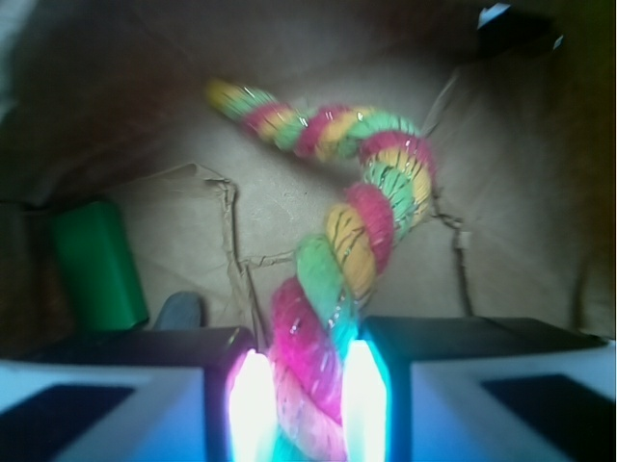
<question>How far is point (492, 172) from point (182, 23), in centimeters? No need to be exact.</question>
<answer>16 centimeters</answer>
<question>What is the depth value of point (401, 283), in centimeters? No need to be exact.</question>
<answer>16 centimeters</answer>
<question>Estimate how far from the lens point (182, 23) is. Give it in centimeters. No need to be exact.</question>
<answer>12 centimeters</answer>
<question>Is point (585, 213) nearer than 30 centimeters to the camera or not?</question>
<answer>yes</answer>
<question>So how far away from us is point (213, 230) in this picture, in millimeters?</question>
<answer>161 millimeters</answer>
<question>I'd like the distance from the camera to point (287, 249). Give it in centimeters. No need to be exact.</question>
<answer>16 centimeters</answer>
